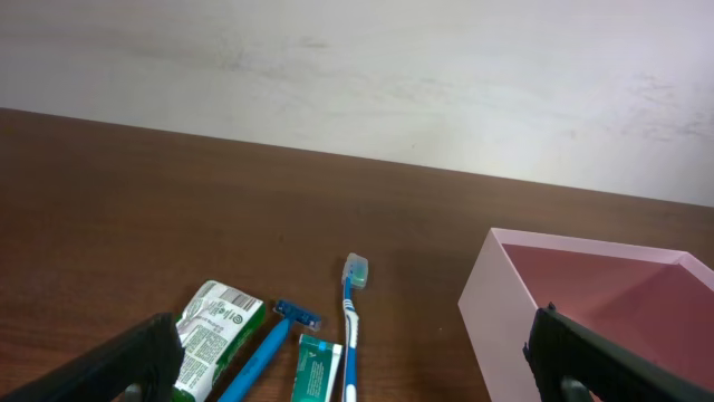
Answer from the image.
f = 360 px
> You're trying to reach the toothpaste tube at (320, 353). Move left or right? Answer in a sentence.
For the toothpaste tube at (320, 353), it's left.
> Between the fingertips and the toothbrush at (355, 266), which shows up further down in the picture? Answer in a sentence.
In the picture, the fingertips appear further down.
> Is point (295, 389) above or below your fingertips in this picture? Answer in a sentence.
Point (295, 389) appears below the fingertips in the picture.
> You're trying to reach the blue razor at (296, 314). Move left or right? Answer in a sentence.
For the blue razor at (296, 314), it's left.
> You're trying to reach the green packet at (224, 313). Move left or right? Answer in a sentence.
For the green packet at (224, 313), it's left.
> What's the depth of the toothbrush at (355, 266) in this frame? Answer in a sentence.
The depth is 36.0 centimetres.
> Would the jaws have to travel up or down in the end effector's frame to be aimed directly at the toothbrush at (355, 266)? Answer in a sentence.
For pointing at the toothbrush at (355, 266), the required vertical shift in the gripper's own frame is down.
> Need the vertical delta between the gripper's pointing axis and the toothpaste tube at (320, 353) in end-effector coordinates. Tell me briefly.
Looks like 15.0 centimetres down.
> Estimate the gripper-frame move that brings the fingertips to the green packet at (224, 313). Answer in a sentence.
Go 9.6 centimetres left, 11.6 centimetres down and 12.9 centimetres forward.
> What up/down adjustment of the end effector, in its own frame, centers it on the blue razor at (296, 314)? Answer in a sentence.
The gripper's vertical error to the blue razor at (296, 314), expressed in its own frame, is 14.4 centimetres down.
